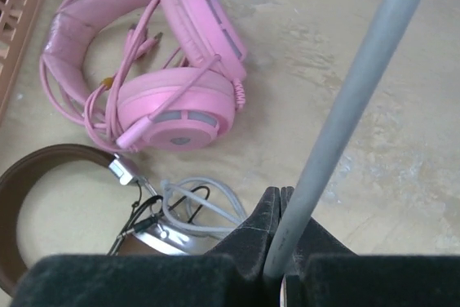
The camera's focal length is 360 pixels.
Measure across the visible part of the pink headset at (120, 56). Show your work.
Real span ≈ 19.7 cm
Edge pixels: (42, 56), (245, 56)
Span in the image = 245 - 42 = 203 px
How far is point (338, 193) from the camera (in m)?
0.38
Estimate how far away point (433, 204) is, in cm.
37.9
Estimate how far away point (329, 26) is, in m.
0.41
